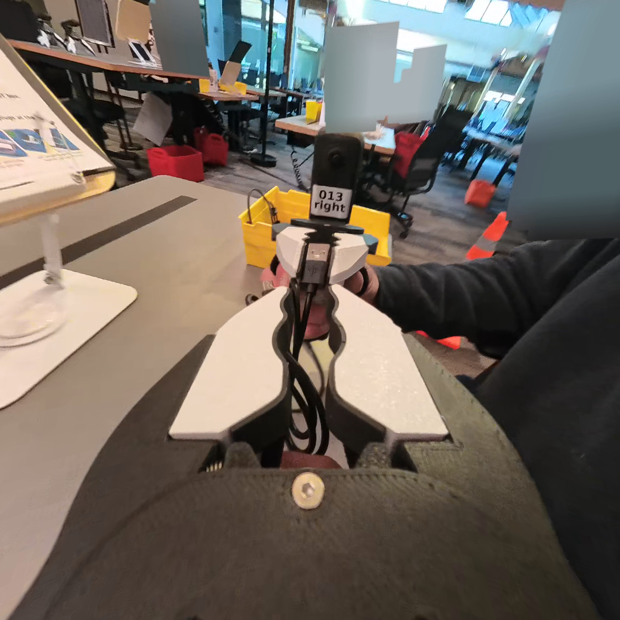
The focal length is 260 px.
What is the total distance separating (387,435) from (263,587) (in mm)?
37

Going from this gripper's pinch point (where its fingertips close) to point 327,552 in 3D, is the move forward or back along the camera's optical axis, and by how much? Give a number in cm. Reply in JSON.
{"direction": "back", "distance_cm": 10.1}

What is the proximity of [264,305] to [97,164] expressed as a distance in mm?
377

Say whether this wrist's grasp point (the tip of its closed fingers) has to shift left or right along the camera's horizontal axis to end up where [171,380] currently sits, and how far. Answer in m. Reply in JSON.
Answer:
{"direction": "left", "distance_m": 0.041}

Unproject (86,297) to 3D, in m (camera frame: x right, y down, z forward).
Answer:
(-0.340, -0.018, 0.395)

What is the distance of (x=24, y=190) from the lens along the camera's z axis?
0.257 metres

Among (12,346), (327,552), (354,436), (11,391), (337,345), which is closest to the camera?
(327,552)

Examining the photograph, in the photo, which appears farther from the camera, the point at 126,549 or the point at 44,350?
the point at 44,350

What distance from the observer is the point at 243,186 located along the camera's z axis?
2880 mm

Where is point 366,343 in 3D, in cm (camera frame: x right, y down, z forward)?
(1.9, 1.1, 8.9)

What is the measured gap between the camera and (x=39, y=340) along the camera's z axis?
0.330m

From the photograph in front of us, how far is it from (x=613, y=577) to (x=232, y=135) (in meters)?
4.256

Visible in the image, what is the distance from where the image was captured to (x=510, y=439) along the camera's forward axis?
24.2 cm

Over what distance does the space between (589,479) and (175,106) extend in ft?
12.196

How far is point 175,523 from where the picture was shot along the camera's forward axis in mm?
45

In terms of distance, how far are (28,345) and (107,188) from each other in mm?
222

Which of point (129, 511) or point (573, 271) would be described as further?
point (573, 271)

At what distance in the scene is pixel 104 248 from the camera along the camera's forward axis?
50.0 cm

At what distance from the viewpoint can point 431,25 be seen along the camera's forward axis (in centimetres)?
495.7

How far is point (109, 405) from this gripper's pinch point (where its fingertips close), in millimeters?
293

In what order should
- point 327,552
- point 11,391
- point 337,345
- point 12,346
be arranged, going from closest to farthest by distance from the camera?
point 327,552
point 337,345
point 11,391
point 12,346

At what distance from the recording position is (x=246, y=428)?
2.54 inches

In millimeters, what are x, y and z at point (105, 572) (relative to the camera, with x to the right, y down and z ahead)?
(-31, 40, 40)

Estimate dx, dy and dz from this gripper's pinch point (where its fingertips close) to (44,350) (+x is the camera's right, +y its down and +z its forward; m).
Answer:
(-0.329, 0.060, 0.179)

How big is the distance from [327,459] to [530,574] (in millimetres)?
254

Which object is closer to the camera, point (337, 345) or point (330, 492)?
point (330, 492)

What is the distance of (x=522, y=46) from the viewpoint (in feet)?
15.808
